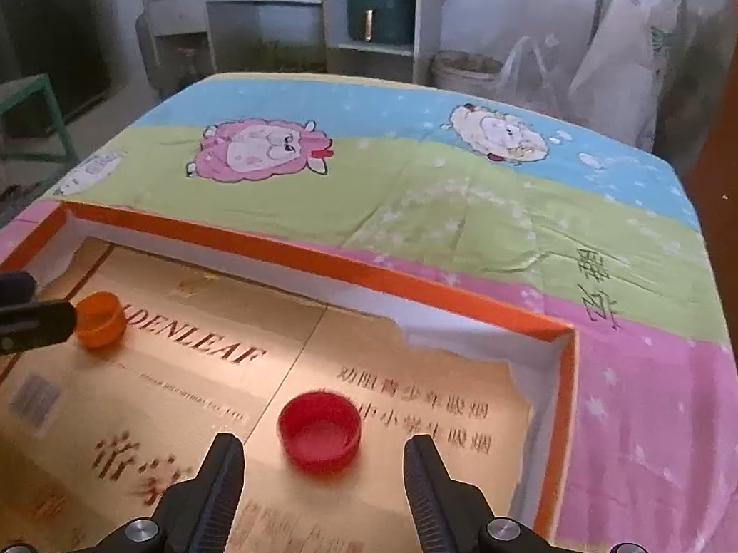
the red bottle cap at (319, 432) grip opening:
0.031m
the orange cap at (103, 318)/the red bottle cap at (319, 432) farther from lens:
the orange cap
